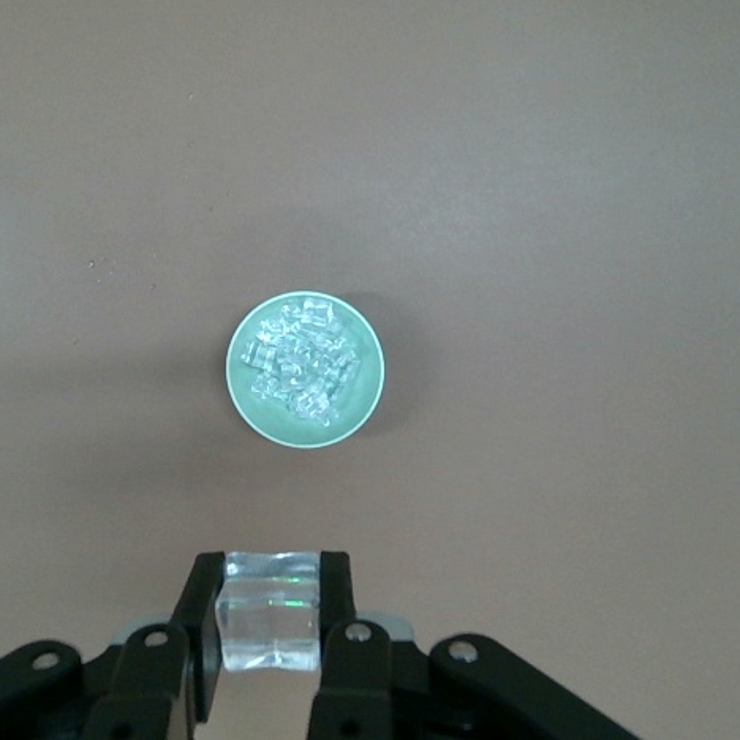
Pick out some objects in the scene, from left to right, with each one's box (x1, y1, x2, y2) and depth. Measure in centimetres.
1. clear ice cube: [215, 552, 319, 672]; 13.5 cm
2. light green bowl: [226, 291, 384, 449]; 53.6 cm
3. clear ice cube: [240, 342, 277, 372]; 54.3 cm
4. clear ice cube: [251, 373, 280, 400]; 55.1 cm
5. clear ice cube: [256, 319, 285, 345]; 54.0 cm
6. clear ice cube: [280, 304, 302, 334]; 53.5 cm
7. clear ice cube: [289, 378, 330, 425]; 55.0 cm
8. clear ice cube: [300, 297, 334, 327]; 53.2 cm

